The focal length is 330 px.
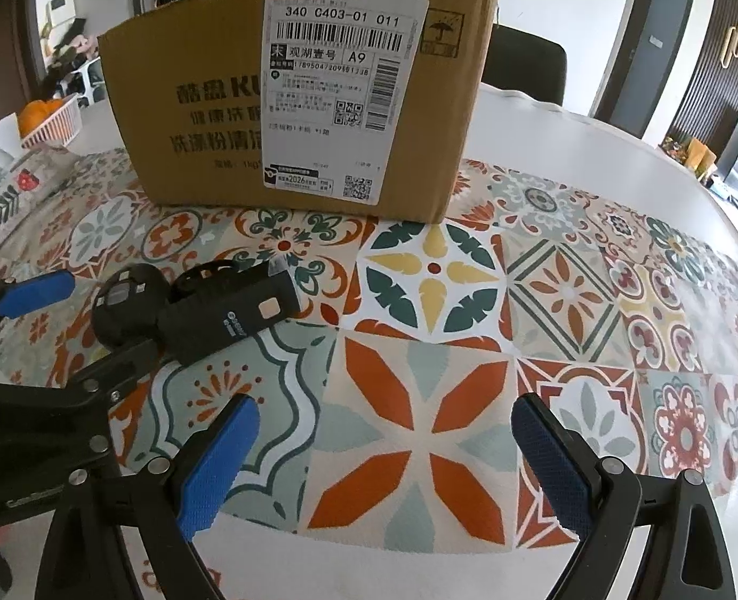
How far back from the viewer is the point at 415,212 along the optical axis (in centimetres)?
20.6

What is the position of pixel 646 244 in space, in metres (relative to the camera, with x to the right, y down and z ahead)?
(0.267, -0.056, 0.230)

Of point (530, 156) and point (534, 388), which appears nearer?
point (534, 388)

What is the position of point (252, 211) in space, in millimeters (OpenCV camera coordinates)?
(-84, -64, 220)

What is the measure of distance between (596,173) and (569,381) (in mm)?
291

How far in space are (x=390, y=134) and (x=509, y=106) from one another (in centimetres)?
35.9

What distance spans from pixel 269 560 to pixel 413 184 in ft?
0.687

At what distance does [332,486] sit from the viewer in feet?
0.403

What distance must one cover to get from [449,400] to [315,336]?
0.240 ft

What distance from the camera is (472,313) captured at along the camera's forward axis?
0.176 metres

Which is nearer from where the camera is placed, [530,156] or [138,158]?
[138,158]

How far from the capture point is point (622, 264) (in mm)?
209

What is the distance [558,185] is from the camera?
267 mm

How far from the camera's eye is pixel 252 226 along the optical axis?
0.212 meters

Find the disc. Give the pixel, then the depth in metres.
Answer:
(125, 306), 0.139 metres

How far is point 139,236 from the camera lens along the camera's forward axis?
0.206 m

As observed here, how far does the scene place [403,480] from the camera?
0.125 meters

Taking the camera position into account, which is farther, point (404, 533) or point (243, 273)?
point (243, 273)
